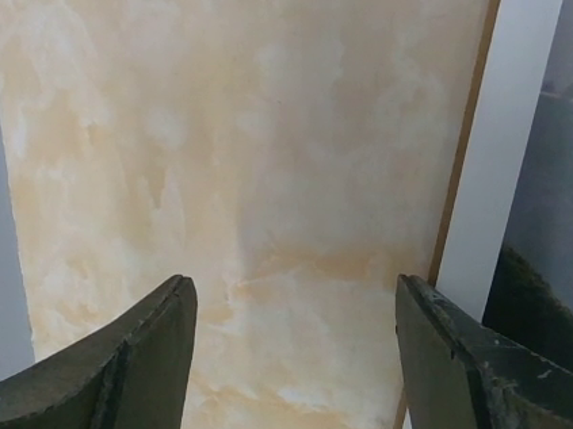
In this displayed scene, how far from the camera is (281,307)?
175mm

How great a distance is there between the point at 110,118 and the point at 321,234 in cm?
8.7

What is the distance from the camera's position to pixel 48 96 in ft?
0.705

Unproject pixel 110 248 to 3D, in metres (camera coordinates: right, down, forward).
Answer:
(-0.064, 0.012, 0.212)

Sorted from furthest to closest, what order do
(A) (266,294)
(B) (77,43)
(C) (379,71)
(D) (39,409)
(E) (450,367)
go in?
(B) (77,43), (A) (266,294), (C) (379,71), (E) (450,367), (D) (39,409)

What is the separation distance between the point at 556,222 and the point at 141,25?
134mm

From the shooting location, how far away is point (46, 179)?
22.5 cm

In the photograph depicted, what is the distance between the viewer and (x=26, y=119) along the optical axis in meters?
0.225

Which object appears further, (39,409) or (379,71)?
(379,71)

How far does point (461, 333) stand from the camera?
0.336ft

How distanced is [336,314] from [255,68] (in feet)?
0.239

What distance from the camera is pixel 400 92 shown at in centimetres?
14.2

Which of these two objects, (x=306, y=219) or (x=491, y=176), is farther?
(x=306, y=219)

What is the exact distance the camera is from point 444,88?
13.6 cm

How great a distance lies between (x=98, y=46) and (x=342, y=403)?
0.456 feet

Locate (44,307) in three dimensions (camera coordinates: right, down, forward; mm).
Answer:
(-100, 38, 242)

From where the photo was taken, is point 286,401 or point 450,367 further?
point 286,401

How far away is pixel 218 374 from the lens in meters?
0.195

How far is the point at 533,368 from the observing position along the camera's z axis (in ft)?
0.285

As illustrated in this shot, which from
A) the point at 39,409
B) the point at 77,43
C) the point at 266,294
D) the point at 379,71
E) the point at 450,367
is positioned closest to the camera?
the point at 39,409

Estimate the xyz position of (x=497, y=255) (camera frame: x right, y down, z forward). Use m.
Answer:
(0.048, 0.009, 0.133)

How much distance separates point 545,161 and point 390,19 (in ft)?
0.163

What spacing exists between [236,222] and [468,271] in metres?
0.072
